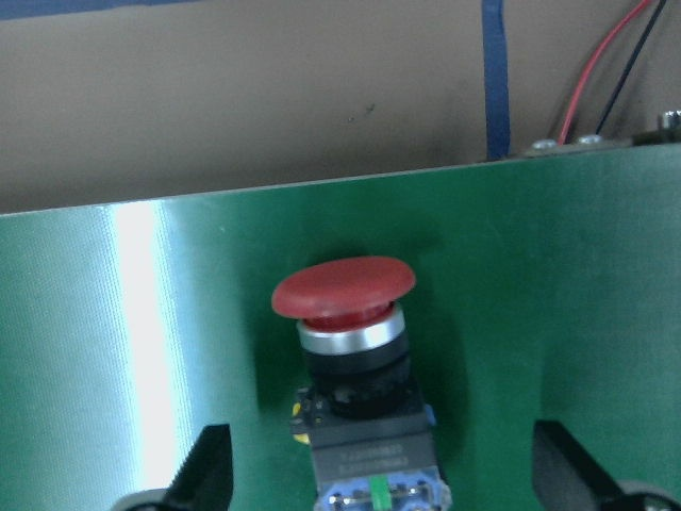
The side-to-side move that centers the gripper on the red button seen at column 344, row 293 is 1.2 cm to the left.
